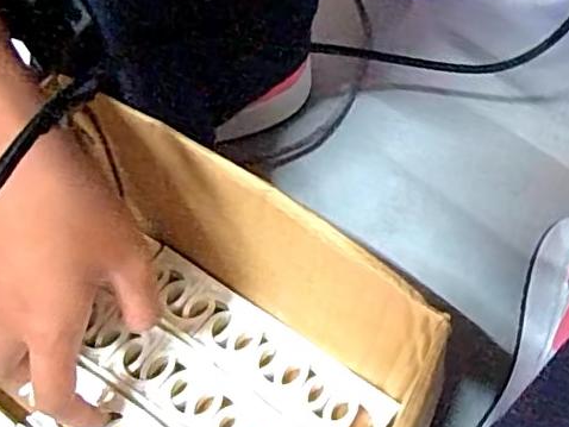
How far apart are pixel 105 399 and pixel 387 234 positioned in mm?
200

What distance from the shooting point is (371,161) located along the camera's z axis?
45.8 cm

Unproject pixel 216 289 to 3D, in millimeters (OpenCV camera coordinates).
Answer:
(-39, 44, 379)

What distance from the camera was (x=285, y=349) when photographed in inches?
14.16

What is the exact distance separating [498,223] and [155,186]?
0.228 meters

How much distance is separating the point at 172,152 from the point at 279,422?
147 millimetres

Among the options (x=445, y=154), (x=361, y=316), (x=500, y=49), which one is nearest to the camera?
(x=361, y=316)

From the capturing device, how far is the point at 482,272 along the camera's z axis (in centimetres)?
41.0

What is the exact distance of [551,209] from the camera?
446 millimetres

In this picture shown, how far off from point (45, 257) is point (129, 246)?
1.29 inches

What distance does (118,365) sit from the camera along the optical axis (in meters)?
0.348

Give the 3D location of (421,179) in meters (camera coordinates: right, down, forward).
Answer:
(0.092, -0.022, 0.455)

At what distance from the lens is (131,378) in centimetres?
34.2

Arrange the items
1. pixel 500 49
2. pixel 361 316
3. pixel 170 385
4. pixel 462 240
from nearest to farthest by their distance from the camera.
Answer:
pixel 361 316 → pixel 170 385 → pixel 462 240 → pixel 500 49

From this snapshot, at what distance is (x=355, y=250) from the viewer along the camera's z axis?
0.276 metres

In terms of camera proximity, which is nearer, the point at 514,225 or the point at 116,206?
the point at 116,206

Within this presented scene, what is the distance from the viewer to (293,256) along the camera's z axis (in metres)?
0.314

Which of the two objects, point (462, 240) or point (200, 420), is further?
point (462, 240)

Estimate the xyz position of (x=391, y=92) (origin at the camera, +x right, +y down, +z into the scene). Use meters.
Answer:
(0.076, -0.086, 0.497)

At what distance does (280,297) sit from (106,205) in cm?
12.1

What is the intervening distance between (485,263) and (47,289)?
0.877ft

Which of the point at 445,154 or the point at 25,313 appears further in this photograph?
the point at 445,154

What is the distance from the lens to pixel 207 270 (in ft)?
1.241
